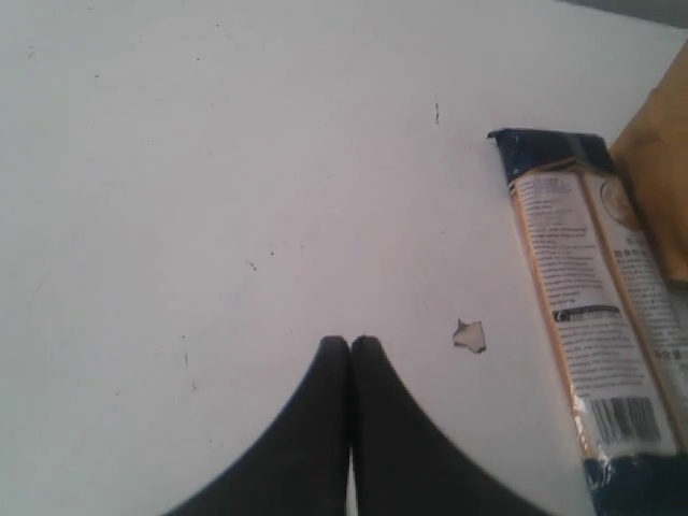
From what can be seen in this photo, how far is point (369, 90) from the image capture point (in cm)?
44.7

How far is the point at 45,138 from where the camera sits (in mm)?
357

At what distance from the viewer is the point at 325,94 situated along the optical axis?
0.435m

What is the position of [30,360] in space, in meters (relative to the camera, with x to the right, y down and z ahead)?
(-0.154, 0.063, 0.264)

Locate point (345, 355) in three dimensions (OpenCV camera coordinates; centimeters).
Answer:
(0.1, 2.4, 10.5)

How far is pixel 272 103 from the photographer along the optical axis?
16.44 inches

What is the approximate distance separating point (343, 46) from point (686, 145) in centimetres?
28.3

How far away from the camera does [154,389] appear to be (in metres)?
0.265

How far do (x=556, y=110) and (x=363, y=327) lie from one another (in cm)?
29.0

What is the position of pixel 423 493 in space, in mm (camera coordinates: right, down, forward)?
(9, 30, 62)

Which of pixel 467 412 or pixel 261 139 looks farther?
pixel 261 139

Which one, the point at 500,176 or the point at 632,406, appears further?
the point at 500,176

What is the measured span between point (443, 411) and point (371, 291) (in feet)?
0.261

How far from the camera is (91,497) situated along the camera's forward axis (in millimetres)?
232

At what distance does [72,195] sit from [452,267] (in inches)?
9.59

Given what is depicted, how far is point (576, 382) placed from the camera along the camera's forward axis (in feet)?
0.953

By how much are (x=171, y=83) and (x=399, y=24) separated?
0.759ft

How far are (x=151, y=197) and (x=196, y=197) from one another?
2.8 centimetres

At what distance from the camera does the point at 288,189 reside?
0.364 metres

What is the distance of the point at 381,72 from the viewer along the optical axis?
0.465 metres

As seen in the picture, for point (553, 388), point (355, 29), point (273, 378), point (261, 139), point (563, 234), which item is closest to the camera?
point (273, 378)

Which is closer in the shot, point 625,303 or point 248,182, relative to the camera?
point 625,303

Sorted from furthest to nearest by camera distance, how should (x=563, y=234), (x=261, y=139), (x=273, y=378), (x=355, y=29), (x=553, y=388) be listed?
(x=355, y=29) → (x=261, y=139) → (x=563, y=234) → (x=553, y=388) → (x=273, y=378)
